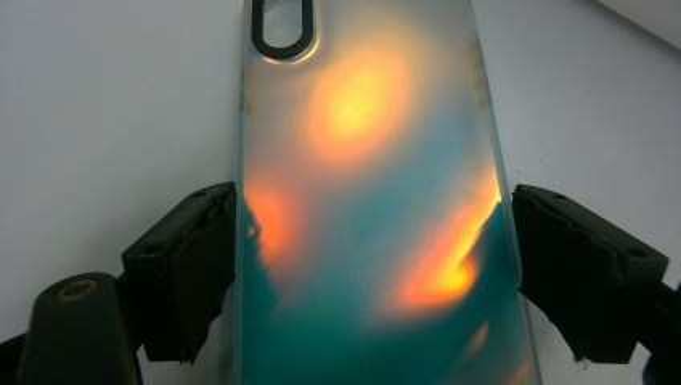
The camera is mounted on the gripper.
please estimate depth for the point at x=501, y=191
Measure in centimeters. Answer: 8.8 cm.
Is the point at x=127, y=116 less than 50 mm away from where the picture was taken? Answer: No.
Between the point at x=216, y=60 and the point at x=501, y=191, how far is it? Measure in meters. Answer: 0.100 m.
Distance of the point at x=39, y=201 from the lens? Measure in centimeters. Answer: 10.5 cm.
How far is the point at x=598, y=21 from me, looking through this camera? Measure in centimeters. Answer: 12.3 cm.
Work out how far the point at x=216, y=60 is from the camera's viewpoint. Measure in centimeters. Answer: 11.9 cm.
